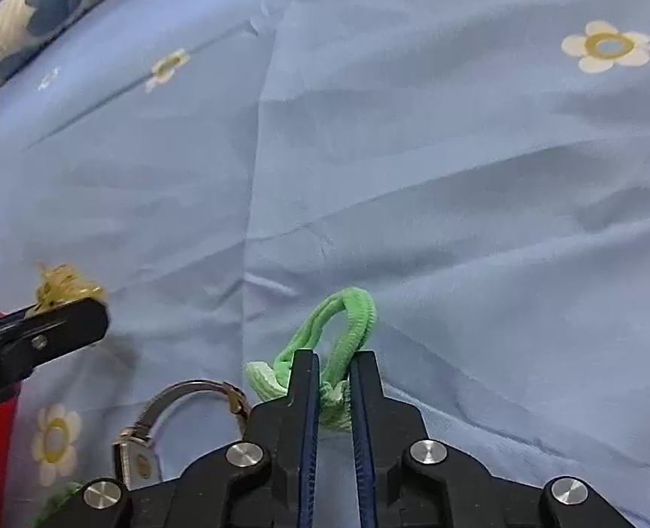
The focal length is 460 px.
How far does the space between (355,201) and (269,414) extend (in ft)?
0.371

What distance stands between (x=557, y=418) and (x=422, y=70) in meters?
0.170

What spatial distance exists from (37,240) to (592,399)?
1.204 feet

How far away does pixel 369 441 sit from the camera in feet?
0.270

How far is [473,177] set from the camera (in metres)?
0.169

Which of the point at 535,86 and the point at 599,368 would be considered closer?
the point at 599,368

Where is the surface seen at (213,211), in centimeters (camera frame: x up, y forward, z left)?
(2.6, 22.6, 5.6)

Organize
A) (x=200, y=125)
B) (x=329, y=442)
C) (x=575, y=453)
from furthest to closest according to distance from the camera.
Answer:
1. (x=200, y=125)
2. (x=329, y=442)
3. (x=575, y=453)

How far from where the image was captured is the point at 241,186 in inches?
8.87

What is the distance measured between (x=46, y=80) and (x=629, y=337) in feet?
2.372

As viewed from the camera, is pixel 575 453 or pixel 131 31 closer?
pixel 575 453

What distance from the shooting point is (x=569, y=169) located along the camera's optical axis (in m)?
0.152

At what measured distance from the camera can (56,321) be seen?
0.156 meters

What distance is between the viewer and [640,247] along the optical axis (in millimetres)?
128

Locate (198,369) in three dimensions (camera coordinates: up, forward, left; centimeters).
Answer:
(-4.4, 18.1, 5.2)

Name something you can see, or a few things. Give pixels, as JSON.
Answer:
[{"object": "light green hair tie", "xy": [354, 313]}]

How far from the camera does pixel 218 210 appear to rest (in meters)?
0.224

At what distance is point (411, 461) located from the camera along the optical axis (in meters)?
0.074
